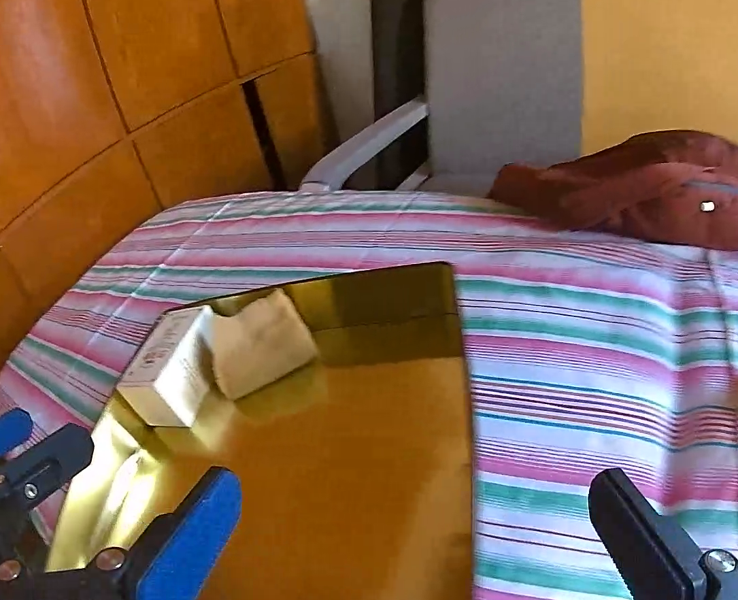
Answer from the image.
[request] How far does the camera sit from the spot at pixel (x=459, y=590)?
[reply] 17.1 centimetres, roughly.
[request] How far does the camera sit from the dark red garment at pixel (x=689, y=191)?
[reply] 29.5 centimetres, roughly.
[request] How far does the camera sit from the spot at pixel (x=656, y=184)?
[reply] 30.3 centimetres, roughly.
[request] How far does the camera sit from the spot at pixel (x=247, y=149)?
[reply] 111.4 centimetres, roughly.
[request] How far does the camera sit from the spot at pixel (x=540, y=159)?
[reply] 85.4 centimetres, roughly.
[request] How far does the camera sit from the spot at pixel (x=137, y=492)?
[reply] 26.5 centimetres, roughly.
